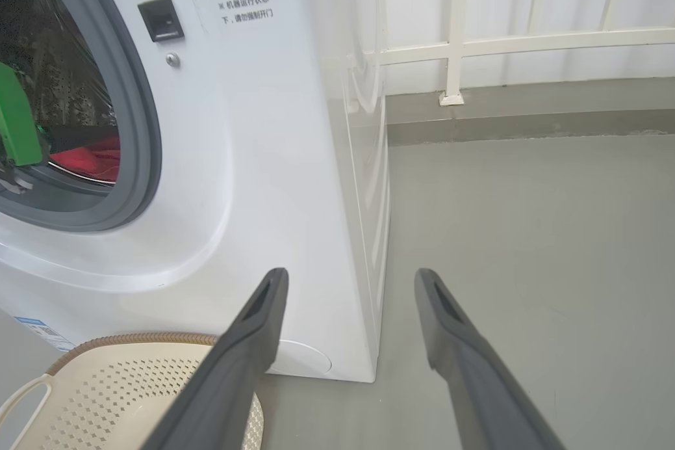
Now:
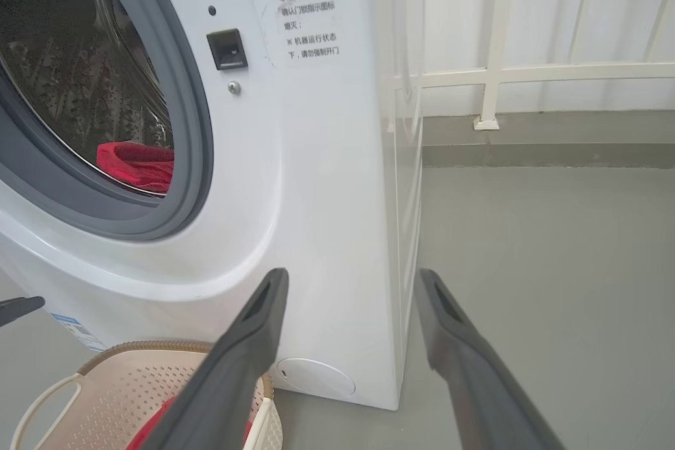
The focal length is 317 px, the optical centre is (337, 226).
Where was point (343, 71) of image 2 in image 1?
[279, 36]
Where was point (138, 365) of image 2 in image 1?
[110, 361]
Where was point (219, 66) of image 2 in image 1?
[154, 38]
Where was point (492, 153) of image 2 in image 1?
[458, 128]
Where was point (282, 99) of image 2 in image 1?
[221, 69]
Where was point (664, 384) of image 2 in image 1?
[623, 337]
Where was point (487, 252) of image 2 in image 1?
[456, 225]
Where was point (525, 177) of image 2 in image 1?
[490, 150]
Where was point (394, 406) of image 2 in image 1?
[371, 378]
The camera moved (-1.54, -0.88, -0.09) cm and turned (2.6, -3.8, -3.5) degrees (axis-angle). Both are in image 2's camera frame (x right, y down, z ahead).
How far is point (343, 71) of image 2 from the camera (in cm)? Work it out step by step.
Match in image 1: (279, 36)
Lens distortion: small
Without the rotation = (279, 36) rotated by (-2.6, 3.8, 3.5) degrees = (313, 54)
Disparity in x = 313 - 343 = -30 px
Pixels from centre = 313 - 337 = -24 px
Depth = (focal length * move right - pixels from centre * move ahead) / disparity = (317 * (-1.54) - (-24) * (-0.09)) / (-30) = (-488.18 - 2.16) / (-30) = -490.34 / (-30) = 16.3 cm
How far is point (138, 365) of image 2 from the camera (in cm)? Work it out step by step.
Match in image 1: (110, 361)
Lens distortion: small
Without the rotation = (110, 361) rotated by (-2.6, 3.8, 3.5) degrees = (129, 359)
Disparity in x = 129 - 138 = -9 px, too small to triangulate
Depth ~ 43.2 cm
